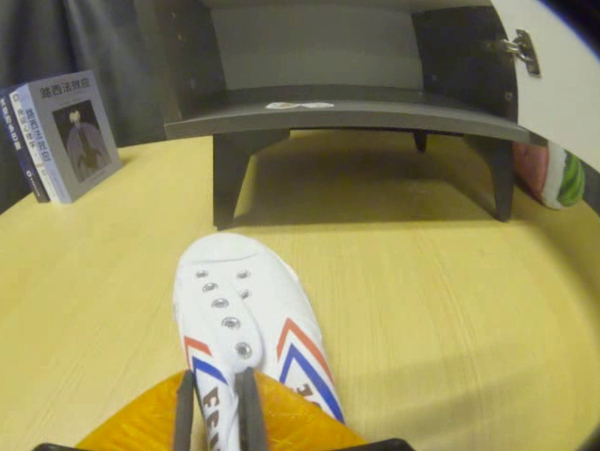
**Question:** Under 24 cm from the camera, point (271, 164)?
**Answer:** no

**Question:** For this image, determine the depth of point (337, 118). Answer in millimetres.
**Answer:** approximately 230 mm

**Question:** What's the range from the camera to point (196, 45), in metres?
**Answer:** approximately 0.276 m

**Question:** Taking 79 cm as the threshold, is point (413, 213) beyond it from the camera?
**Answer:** no

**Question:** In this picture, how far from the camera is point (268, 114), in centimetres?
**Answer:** approximately 22.5 cm

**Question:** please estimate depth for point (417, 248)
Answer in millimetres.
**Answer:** approximately 277 mm

